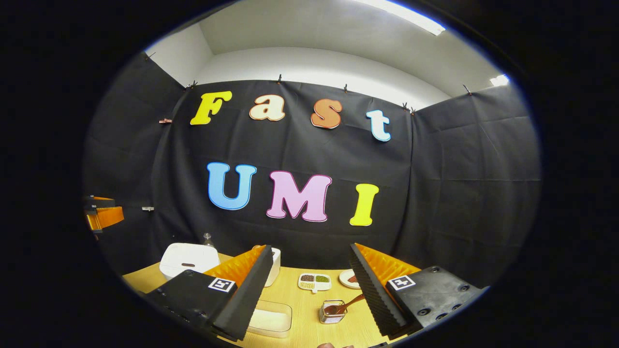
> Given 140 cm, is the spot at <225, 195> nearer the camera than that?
Yes
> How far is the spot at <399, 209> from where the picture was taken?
Relative to the camera, the spot at <399, 209> sits at a depth of 92.1 cm.
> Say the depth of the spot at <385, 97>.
From where the picture was taken, the spot at <385, 97> is about 117.3 cm away.
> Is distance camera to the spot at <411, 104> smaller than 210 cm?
Yes
